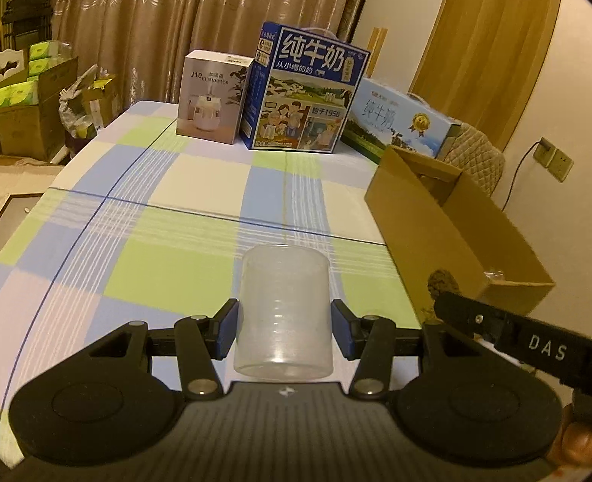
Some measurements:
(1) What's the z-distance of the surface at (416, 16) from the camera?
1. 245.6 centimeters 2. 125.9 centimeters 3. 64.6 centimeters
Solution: 3
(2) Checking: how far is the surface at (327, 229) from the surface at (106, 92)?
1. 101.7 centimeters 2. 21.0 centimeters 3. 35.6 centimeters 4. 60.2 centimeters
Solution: 1
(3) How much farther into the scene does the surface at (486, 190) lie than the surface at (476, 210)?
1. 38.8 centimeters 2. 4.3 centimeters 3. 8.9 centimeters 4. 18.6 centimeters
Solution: 1
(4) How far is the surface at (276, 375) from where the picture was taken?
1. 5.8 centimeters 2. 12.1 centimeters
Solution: 2
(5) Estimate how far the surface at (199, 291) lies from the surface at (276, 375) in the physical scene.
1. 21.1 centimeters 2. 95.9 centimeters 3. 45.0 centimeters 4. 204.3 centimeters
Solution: 1
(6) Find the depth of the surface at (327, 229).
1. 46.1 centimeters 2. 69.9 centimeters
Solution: 1
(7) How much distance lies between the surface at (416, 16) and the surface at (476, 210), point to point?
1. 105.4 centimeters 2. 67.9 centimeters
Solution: 2
